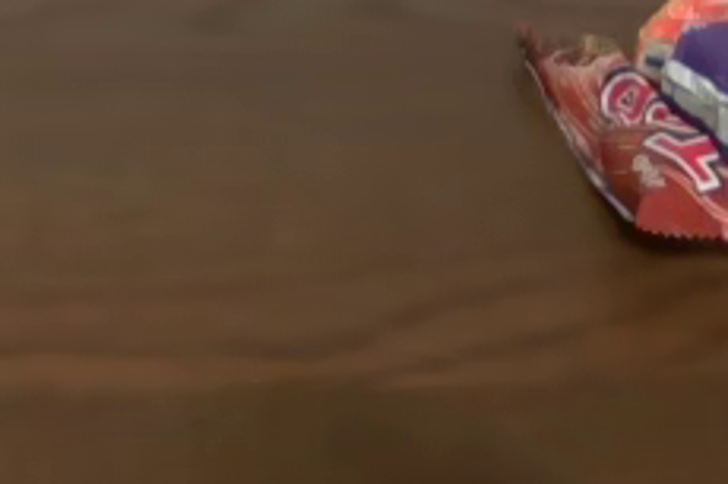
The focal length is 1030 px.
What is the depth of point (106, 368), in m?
0.33
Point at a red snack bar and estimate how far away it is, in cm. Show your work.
Position in the image: (656, 169)
Edges: (598, 189), (676, 111)
Size in the image = sqrt((676 - 598)^2 + (189 - 111)^2) = 110 px
True size: about 4.3 cm
Distance = focal length * true size / size in the image = 1030 * 4.3 / 110 = 40.3 cm
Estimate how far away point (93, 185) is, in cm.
41.8
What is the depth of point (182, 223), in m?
0.40
